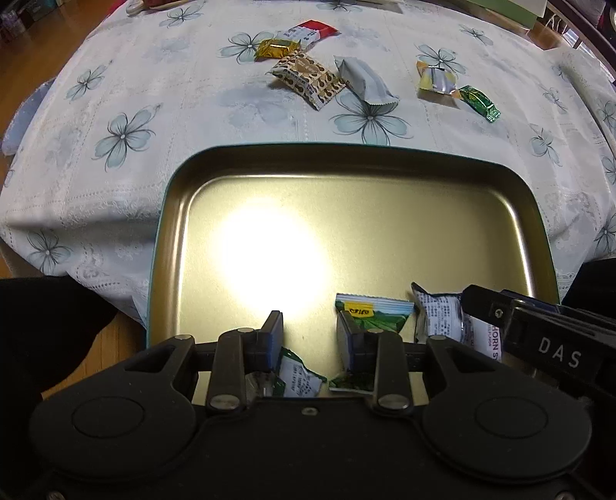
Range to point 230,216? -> 21.2 centimetres
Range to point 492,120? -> 26.6 centimetres
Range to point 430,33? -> 32.3 centimetres
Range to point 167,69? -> 26.7 centimetres
